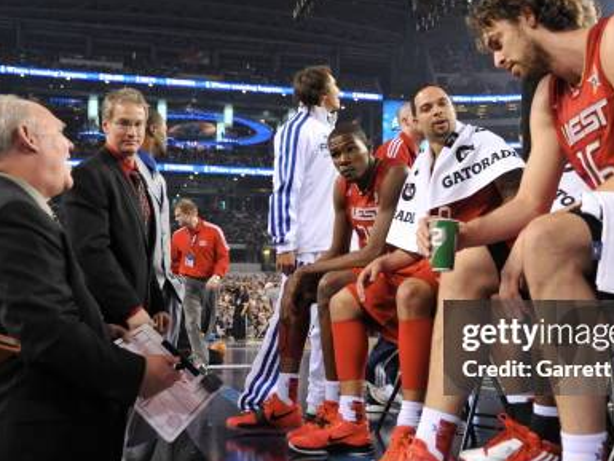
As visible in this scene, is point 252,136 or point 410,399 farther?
point 252,136

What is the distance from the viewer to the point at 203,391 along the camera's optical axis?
77.6 inches

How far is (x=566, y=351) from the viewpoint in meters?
1.63

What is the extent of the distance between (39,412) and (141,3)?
24615mm

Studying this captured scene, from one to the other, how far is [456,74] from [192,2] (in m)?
10.4

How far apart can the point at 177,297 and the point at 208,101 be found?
2456cm

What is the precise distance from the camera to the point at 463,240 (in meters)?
1.89

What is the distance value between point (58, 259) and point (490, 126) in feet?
96.1

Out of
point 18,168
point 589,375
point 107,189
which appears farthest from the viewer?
point 107,189

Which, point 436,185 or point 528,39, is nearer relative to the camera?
point 528,39

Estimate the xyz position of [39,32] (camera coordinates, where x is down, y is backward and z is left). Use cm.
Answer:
(-677, -2623, 914)

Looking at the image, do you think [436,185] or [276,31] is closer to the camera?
[436,185]

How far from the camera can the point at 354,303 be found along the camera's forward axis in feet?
9.95

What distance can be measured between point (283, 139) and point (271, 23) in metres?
22.8

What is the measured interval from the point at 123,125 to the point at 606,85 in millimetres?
1953

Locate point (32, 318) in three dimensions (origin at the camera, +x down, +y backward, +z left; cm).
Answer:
(19, -162, 58)

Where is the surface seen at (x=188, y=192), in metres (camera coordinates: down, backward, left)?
(-1.39, -27.52, 4.28)

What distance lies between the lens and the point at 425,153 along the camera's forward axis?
2.75 m

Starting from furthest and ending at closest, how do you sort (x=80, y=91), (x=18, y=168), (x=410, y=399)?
(x=80, y=91)
(x=410, y=399)
(x=18, y=168)

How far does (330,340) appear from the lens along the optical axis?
10.7 ft

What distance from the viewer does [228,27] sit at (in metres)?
26.1

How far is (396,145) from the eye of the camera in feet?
14.3

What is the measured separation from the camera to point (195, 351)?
279 inches
